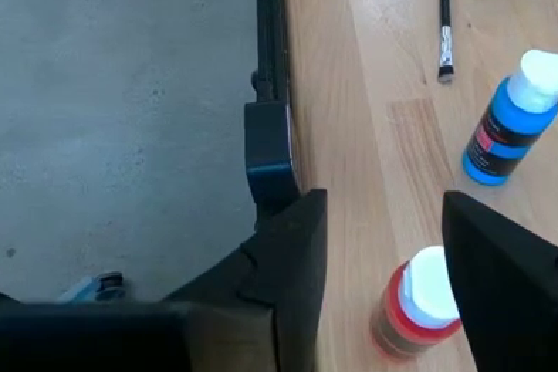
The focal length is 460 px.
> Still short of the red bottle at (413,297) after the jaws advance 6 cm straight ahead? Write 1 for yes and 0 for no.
0
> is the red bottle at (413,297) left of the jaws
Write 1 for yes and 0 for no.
0
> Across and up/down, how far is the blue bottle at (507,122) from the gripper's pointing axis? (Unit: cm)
Right: 7.5 cm, down: 2.7 cm
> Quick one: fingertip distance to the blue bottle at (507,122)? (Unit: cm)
Roughly 16.1 cm
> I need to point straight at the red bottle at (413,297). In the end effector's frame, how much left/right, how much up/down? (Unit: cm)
Right: 1.3 cm, down: 5.7 cm
